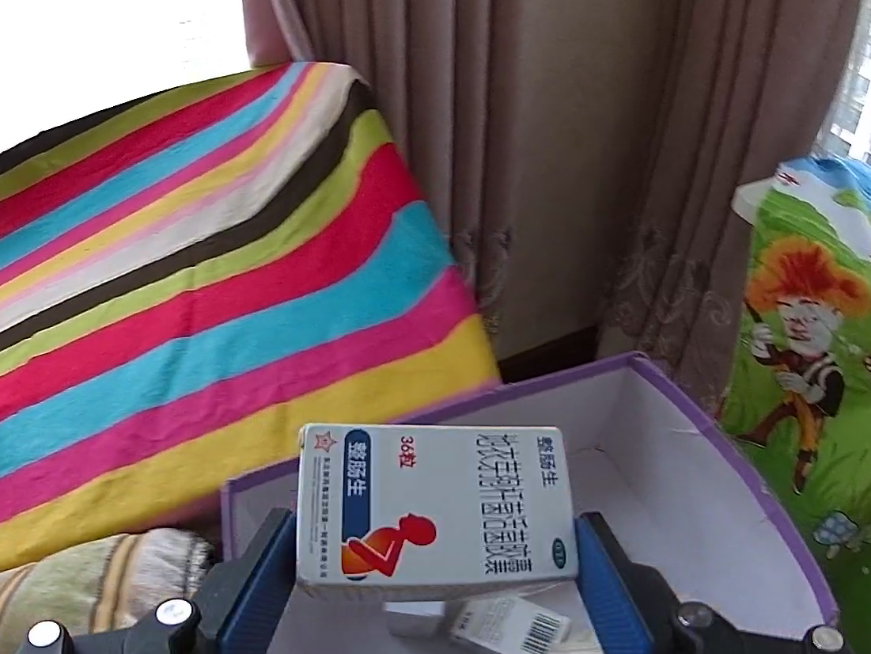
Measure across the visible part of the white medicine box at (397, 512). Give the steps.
Physical size ≈ 6.5 cm
Edge pixels: (296, 511), (574, 514)
Size in pixels = √((574 - 296)² + (514 - 511)²) = 278 px
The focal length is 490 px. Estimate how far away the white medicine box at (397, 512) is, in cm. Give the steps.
Depth = focal length × physical size / size in pixels = 490 × 6.5 / 278 = 11.5 cm
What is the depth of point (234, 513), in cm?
24.8
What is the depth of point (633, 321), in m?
0.943
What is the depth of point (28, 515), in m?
0.235
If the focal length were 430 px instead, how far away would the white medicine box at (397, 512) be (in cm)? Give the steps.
Depth = focal length × physical size / size in pixels = 430 × 6.5 / 278 = 10.1 cm
